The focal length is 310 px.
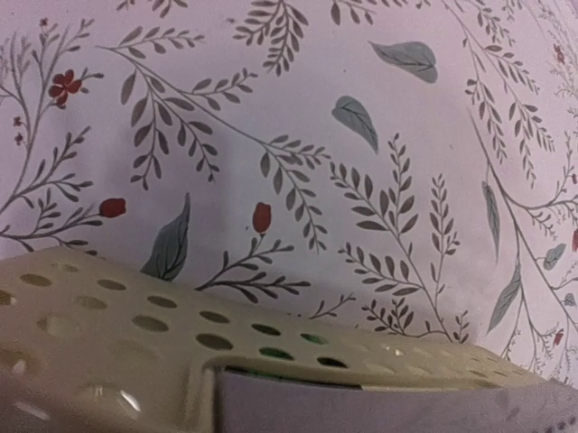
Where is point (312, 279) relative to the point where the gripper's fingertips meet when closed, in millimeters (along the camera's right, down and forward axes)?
(9, -28, 13)

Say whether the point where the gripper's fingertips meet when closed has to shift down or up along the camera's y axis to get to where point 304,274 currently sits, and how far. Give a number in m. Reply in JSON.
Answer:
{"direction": "up", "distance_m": 0.030}

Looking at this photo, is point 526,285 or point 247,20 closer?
point 247,20

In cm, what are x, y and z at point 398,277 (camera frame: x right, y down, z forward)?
(4.4, 2.5, 11.4)

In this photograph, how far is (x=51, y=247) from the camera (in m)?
0.085

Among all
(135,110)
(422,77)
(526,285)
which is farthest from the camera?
(526,285)

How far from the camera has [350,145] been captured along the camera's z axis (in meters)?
0.105

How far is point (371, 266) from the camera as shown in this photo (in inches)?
4.36

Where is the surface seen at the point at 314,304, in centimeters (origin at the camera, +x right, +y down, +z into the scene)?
(1.0, 3.3, 10.7)

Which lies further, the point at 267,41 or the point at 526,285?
the point at 526,285

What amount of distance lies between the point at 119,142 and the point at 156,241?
35 millimetres

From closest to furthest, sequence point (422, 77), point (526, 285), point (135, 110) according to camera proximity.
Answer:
point (135, 110) < point (422, 77) < point (526, 285)

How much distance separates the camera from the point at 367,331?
0.108 metres

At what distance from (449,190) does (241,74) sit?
0.093 meters

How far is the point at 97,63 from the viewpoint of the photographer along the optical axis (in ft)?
0.277

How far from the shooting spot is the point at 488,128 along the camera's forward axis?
119mm

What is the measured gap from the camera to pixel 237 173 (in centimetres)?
9.8

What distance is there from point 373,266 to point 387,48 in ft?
0.281

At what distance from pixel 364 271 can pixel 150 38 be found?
11.4 centimetres

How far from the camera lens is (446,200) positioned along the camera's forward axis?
11.6 cm

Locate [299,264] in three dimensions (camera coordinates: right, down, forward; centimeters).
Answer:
(0.4, 1.8, 10.5)

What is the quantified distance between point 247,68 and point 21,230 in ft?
0.331

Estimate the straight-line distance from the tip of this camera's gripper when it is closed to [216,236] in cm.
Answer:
5.0

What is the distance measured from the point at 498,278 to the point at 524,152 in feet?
0.220

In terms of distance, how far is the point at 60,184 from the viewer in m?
0.086

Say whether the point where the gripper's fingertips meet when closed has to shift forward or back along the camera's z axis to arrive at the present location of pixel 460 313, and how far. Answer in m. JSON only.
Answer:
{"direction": "forward", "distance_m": 0.030}

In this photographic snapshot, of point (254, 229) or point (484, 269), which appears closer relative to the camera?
point (254, 229)
